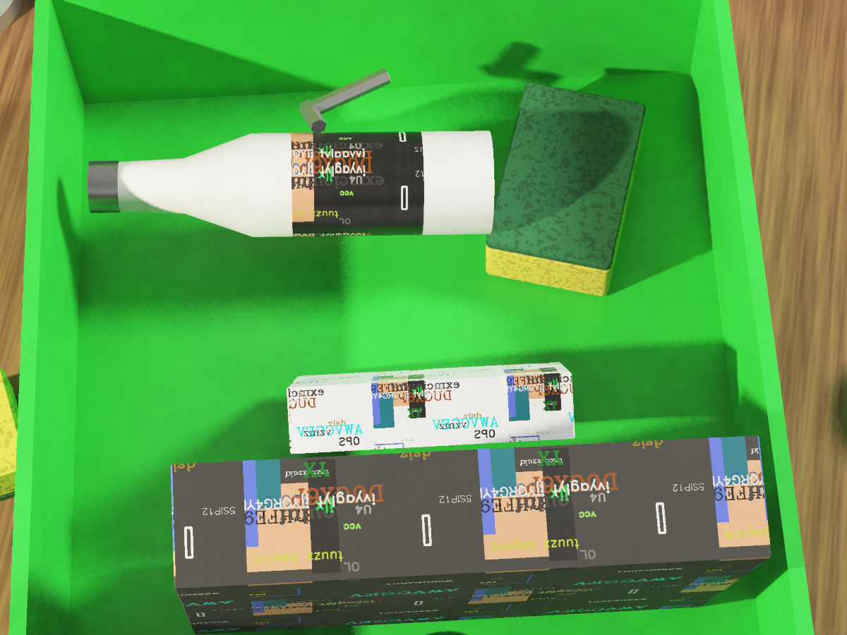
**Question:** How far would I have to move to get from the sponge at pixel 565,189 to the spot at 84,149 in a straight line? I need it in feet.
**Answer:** 1.0 feet.

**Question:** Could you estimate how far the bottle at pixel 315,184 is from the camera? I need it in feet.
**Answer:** 3.9 feet.

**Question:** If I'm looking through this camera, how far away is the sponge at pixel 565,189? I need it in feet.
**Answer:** 4.1 feet.

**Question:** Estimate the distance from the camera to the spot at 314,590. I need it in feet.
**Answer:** 3.3 feet.

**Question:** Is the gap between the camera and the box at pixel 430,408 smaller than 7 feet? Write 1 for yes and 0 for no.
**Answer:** 1

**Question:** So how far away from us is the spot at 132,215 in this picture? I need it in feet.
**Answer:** 4.3 feet.

